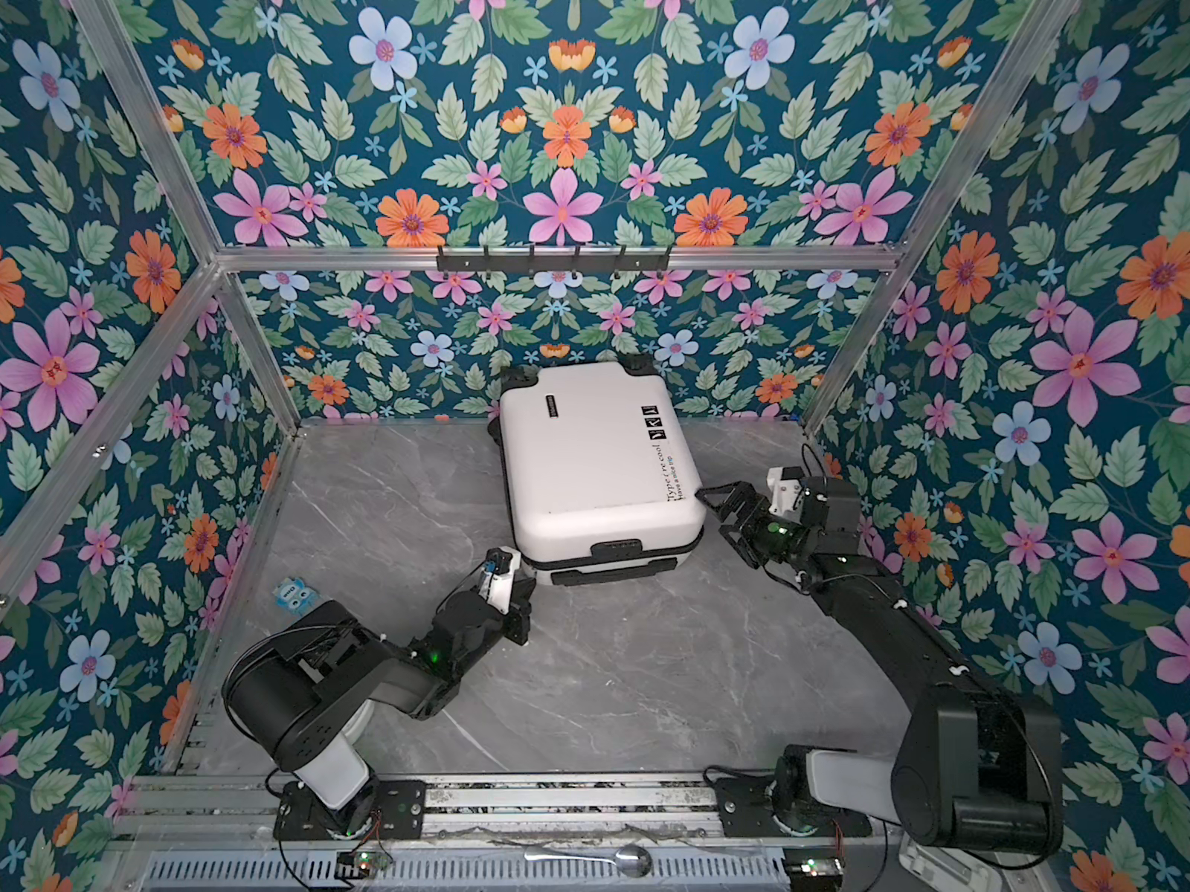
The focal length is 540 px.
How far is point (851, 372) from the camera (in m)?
1.118
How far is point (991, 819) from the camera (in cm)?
41.3
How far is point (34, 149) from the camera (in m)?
0.626
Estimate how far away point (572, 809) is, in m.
0.763
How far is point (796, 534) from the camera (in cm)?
72.1
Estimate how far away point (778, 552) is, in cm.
73.7
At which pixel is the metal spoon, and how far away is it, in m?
(634, 862), 0.687 m
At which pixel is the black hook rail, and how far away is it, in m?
(578, 260), 0.924 m
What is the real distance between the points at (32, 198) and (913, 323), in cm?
128.2
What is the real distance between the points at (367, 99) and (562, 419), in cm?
54.5
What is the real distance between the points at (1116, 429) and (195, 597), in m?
1.300
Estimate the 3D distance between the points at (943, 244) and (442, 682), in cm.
102.4
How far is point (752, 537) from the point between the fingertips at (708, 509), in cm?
10.6
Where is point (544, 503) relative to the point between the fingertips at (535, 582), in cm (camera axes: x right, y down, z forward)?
1.1, -13.1, -4.8
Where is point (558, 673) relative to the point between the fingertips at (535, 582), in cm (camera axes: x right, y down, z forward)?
3.6, 14.6, -0.8
